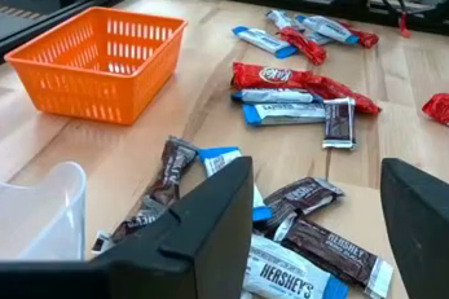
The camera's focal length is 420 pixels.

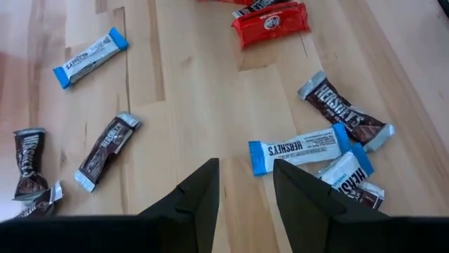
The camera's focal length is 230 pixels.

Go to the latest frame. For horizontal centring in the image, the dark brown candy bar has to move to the right.
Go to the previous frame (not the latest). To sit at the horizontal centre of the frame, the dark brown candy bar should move left.
